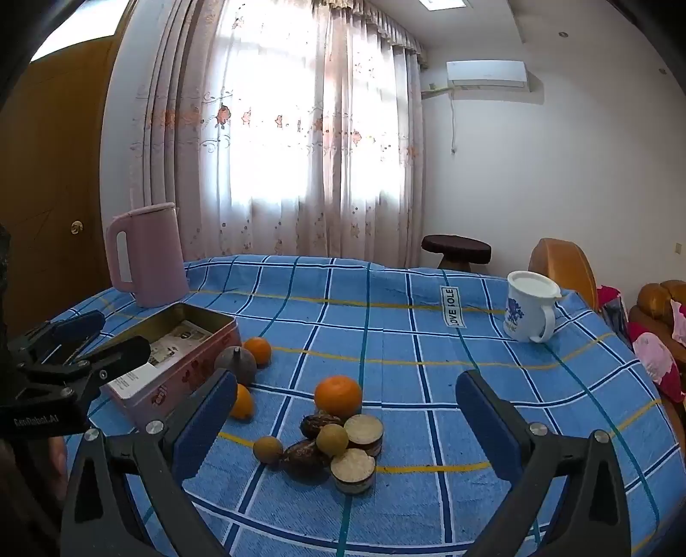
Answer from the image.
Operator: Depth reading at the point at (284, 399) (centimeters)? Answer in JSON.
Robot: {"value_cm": 26.8}
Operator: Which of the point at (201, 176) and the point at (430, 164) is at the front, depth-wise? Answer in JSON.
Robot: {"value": "point at (201, 176)"}
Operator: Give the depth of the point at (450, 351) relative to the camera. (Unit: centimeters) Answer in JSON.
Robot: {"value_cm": 35.2}
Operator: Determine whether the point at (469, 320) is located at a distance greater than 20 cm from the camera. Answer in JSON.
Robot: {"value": true}
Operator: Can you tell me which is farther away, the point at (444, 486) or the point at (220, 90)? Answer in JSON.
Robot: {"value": "point at (220, 90)"}
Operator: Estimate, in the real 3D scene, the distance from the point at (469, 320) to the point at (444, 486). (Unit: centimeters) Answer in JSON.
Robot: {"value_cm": 32.4}
